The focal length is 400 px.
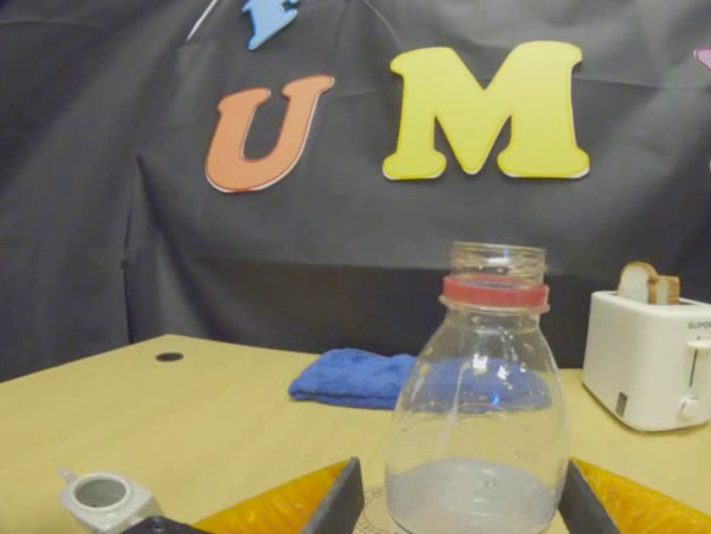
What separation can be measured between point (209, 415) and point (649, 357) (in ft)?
1.75

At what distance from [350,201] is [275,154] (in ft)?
0.83

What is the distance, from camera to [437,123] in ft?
2.22

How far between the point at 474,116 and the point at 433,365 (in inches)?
25.73

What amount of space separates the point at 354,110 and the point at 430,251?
1.258 ft

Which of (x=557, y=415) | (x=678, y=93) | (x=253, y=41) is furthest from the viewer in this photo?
(x=253, y=41)

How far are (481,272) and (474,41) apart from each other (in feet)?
2.53

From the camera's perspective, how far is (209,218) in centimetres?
93.7

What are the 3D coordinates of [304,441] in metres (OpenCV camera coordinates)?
(-0.066, 0.205, 0.382)

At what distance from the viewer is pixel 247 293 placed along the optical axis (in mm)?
874

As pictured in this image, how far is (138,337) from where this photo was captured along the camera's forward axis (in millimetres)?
1100

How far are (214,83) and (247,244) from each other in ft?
2.05

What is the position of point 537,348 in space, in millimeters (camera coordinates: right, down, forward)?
(53, 27, 104)

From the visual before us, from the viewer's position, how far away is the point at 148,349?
2.645ft

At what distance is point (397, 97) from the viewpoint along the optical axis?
0.73 meters

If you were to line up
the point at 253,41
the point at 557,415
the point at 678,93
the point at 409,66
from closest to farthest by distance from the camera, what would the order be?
the point at 557,415 < the point at 678,93 < the point at 409,66 < the point at 253,41

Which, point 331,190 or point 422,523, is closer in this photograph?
point 422,523

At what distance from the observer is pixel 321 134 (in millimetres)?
804

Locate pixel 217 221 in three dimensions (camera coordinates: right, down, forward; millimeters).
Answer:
(-346, -128, 924)

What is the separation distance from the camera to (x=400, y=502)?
106 millimetres

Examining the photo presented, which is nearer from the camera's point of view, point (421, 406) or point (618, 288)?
point (421, 406)

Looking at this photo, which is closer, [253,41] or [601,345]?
[601,345]

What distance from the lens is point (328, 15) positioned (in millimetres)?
861
